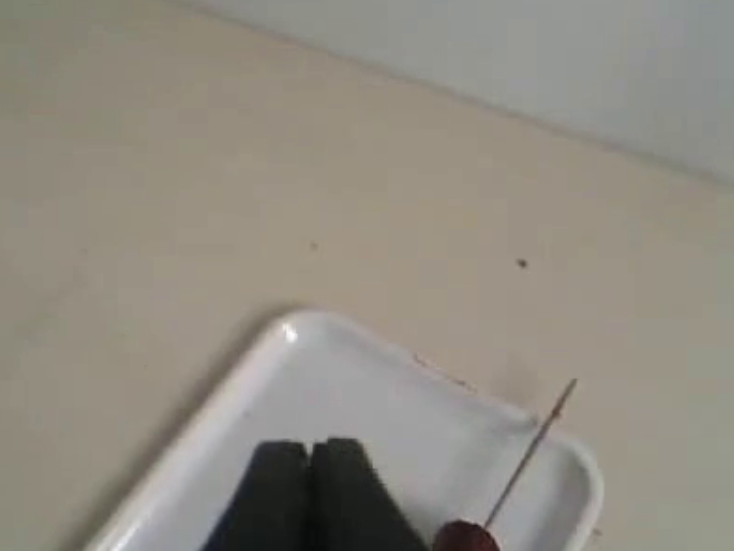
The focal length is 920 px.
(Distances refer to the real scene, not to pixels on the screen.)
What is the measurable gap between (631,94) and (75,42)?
1.285ft

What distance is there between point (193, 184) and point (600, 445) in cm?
28.7

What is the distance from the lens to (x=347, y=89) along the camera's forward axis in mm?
634

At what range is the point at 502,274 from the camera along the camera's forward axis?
1.756 feet

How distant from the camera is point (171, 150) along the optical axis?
599 mm

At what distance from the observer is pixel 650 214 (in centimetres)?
56.1

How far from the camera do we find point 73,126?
24.23 inches

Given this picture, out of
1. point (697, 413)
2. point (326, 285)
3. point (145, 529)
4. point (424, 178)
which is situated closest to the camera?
point (145, 529)

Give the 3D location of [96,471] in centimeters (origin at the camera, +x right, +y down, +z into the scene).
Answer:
(-13.9, 10.0, 46.8)

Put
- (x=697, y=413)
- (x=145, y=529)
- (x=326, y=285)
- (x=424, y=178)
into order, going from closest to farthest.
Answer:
(x=145, y=529)
(x=697, y=413)
(x=326, y=285)
(x=424, y=178)

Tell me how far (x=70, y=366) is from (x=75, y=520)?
89 millimetres

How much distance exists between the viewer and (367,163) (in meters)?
0.59

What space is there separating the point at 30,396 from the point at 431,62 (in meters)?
0.34

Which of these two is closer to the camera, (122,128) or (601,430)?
(601,430)

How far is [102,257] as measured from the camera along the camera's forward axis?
0.55 meters

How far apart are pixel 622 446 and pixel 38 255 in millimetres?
348

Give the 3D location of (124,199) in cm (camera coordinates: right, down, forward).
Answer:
(-15.4, -4.8, 57.5)

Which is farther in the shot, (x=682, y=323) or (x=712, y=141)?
(x=712, y=141)

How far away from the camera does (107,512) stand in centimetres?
45.5

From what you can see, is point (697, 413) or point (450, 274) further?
point (450, 274)

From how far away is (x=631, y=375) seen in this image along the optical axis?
49.6 centimetres

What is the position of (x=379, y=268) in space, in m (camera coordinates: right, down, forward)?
(0.007, -0.004, 0.539)

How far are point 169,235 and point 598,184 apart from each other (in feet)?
0.86
